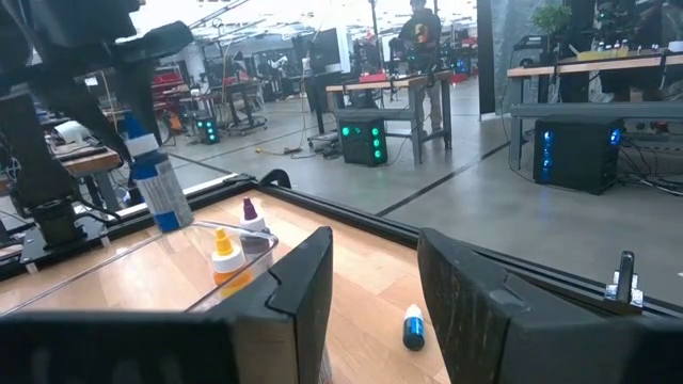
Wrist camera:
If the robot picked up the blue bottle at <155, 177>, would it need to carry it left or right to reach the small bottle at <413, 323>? right
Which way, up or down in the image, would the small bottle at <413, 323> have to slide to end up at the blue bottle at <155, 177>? up
